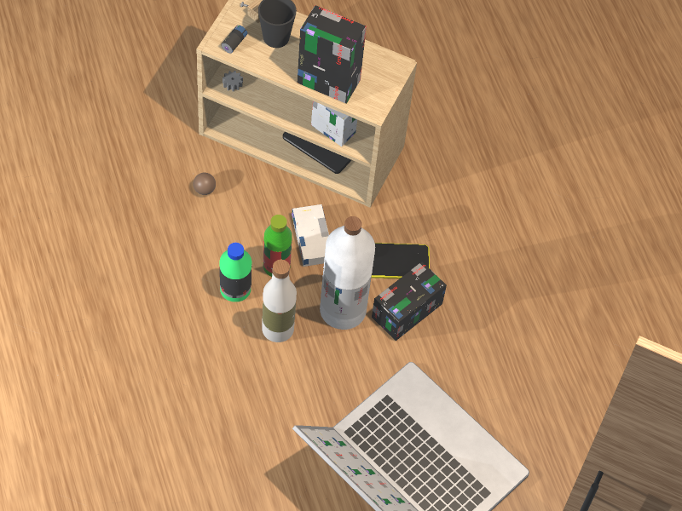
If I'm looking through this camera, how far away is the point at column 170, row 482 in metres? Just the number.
3.10

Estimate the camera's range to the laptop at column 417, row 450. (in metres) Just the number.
3.14

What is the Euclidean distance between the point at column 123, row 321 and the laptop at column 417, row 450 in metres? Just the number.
0.60

